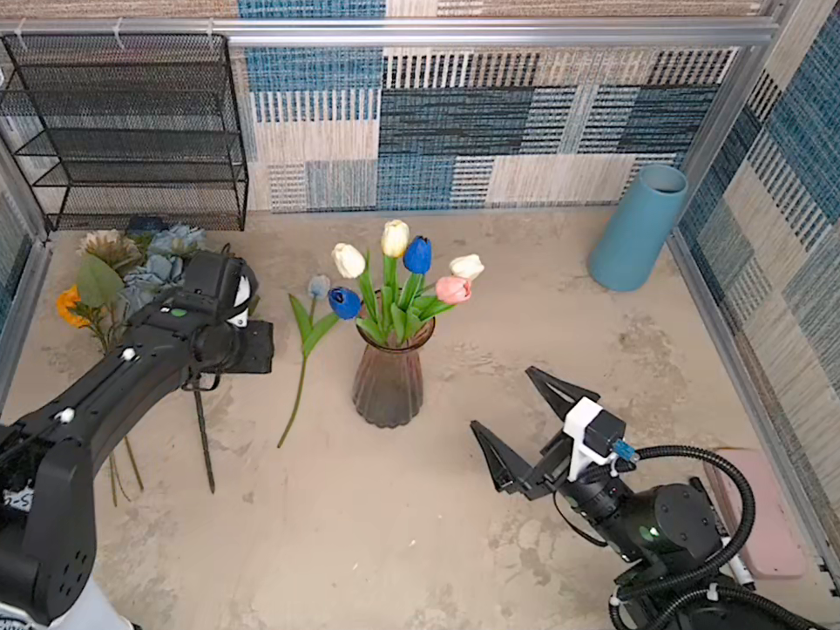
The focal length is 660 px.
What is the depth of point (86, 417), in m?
0.51
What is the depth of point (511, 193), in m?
1.27
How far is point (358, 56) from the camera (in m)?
1.03
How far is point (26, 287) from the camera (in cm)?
119.6
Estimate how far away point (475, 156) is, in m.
1.20
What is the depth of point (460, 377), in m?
1.02
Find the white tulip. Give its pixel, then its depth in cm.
(467, 266), 83.9 cm
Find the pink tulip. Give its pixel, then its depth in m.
(450, 290), 0.742 m
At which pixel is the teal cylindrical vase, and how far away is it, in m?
(634, 246), 1.067 m
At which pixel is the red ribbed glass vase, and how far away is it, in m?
(387, 392), 0.926 m
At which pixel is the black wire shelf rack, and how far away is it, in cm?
(98, 125), 112.0 cm
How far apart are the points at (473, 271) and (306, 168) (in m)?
0.47
